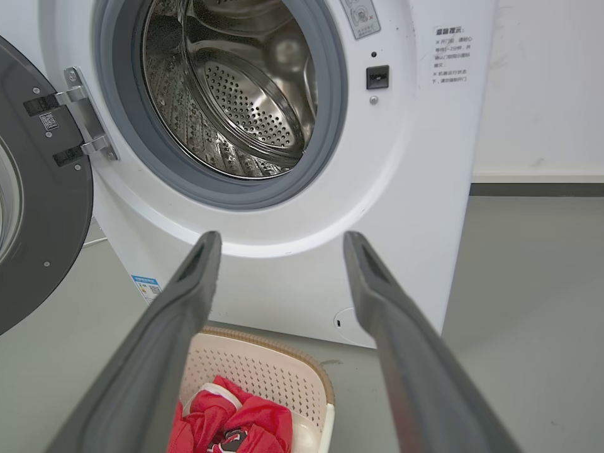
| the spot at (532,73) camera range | 77.0 cm |
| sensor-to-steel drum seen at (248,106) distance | 76.9 cm |
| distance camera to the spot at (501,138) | 87.1 cm |
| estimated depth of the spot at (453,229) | 38.8 cm |
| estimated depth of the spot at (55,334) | 73.3 cm |
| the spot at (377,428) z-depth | 49.9 cm |
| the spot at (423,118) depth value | 32.2 cm |
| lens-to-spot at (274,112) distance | 76.3 cm |
